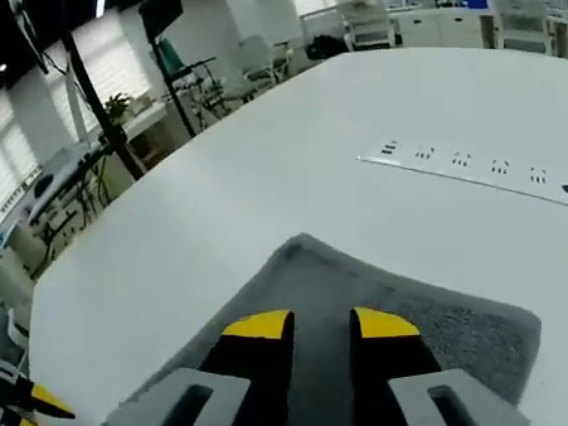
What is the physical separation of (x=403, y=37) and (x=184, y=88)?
6.788 feet

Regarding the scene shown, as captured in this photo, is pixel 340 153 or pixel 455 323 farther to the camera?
pixel 340 153

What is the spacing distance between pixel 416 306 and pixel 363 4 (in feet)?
9.358

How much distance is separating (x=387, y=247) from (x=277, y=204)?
130 mm

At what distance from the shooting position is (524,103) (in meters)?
0.242

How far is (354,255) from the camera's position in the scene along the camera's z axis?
0.197 metres

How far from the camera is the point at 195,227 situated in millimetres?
310

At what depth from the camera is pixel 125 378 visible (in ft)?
0.576

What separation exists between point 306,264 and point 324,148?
188 mm

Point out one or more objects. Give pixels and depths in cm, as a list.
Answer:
- towel (451, 320): 11.5 cm
- power strip (482, 166): 20.3 cm

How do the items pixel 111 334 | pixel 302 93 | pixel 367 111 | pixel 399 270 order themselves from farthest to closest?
pixel 302 93, pixel 367 111, pixel 111 334, pixel 399 270

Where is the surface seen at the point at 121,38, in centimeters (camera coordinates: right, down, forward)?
(-290.8, -284.5, 318.8)

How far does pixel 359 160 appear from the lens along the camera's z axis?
11.37 inches

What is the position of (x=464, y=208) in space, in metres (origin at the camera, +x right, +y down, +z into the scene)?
(0.146, -0.001, 0.182)

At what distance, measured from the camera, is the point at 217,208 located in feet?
1.059

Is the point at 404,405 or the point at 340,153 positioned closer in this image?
the point at 404,405

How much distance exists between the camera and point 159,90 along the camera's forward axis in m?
3.901

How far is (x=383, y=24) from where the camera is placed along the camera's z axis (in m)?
1.967
